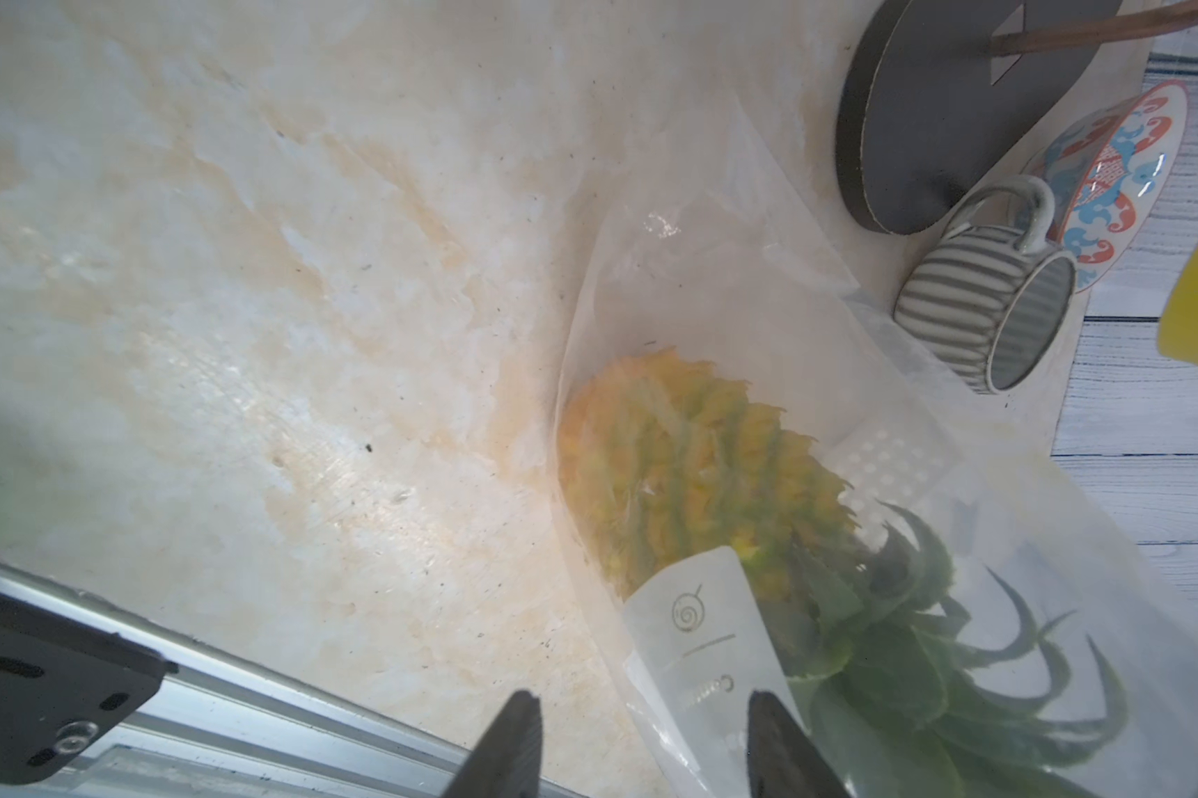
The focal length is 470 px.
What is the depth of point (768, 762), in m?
0.078
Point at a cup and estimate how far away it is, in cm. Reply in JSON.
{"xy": [983, 300], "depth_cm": 28.9}
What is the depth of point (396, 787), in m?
0.334
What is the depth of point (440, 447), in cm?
23.4
